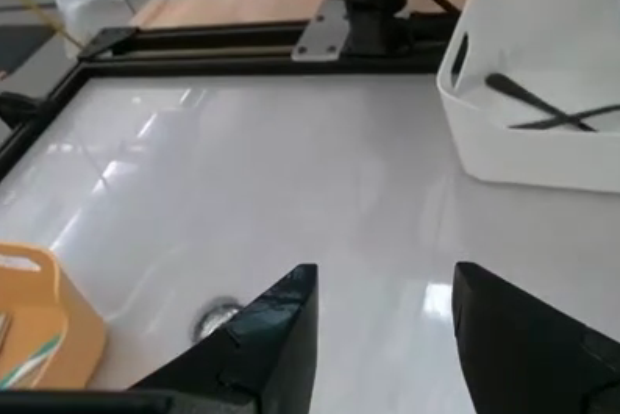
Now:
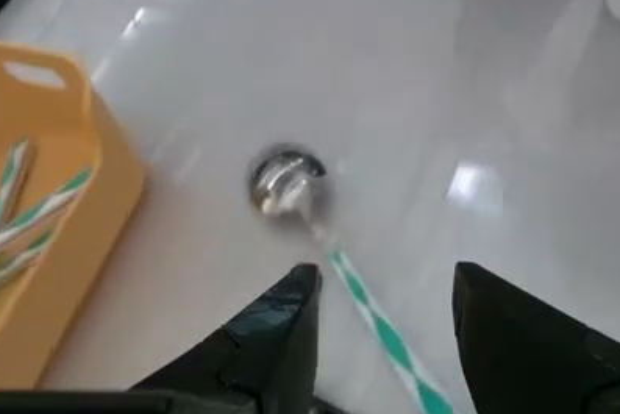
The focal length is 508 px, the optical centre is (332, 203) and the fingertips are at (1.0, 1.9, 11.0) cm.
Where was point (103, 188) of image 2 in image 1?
[71, 350]
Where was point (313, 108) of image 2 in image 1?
[246, 263]
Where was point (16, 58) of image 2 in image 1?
out of view
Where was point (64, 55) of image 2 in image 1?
[39, 248]
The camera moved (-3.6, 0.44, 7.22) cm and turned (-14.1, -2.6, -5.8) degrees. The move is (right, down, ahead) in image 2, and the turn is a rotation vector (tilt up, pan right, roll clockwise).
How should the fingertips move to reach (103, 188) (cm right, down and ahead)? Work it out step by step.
Match in image 1: (71, 350)
Lens distortion: small
Without the rotation = (71, 350) rotated by (14.1, 2.6, 5.8) degrees = (101, 195)
Shift in y = 195 - 188 = 7 px, too small to triangulate
Depth ~ 26.0 cm
Right of the camera = (x - centre x) * depth / focal length = (103 - 332) * 26.0 / 508 = -11.7 cm
Down from the camera = (y - centre y) * depth / focal length = (188 - 203) * 26.0 / 508 = -0.8 cm
Offset = (right, down, depth) - fingertips = (-11.7, -0.8, 26.0) - (1.0, 1.9, 11.0) = (-12.7, -2.7, 15.0) cm
Between the fingers? no
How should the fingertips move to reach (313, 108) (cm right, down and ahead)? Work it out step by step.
Match in image 1: (246, 263)
Lens distortion: small
Without the rotation = (246, 263) rotated by (14.1, 2.6, 5.8) degrees = (270, 130)
Shift in x = 270 - 313 = -43 px
Pixels from centre = 270 - 332 = -62 px
Depth = (focal length * move right - pixels from centre * move ahead) / shift = (508 * (-3.6) - (-62) * 7.22) / (-43) = (-1828.8 - (-447.64)) / (-43) = -1381.16 / (-43) = 32.1 cm
Right of the camera = (x - centre x) * depth / focal length = (313 - 332) * 32.1 / 508 = -1.2 cm
Down from the camera = (y - centre y) * depth / focal length = (108 - 203) * 32.1 / 508 = -6.0 cm
Offset = (right, down, depth) - fingertips = (-1.2, -6.0, 32.1) - (1.0, 1.9, 11.0) = (-2.2, -7.9, 21.1) cm
Between the fingers? no
